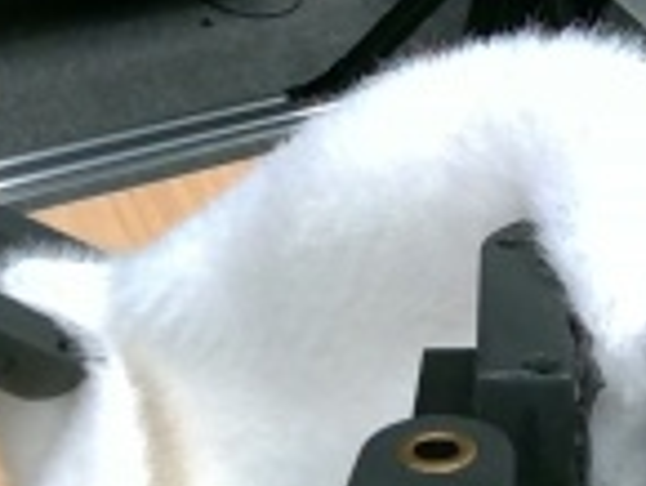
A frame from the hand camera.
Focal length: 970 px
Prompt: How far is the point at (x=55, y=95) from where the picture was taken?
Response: 1.54 metres

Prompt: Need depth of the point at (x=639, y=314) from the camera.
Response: 0.09 metres

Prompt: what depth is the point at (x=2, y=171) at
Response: 1.40 metres

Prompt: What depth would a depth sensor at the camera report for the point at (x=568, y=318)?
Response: 0.09 metres

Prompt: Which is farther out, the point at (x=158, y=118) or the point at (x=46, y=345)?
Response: the point at (x=158, y=118)

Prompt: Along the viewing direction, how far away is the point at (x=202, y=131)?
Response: 1.48 metres

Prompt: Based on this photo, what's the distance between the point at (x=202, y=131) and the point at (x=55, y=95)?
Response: 0.23 metres

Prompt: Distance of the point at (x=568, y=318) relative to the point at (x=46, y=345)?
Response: 0.16 metres

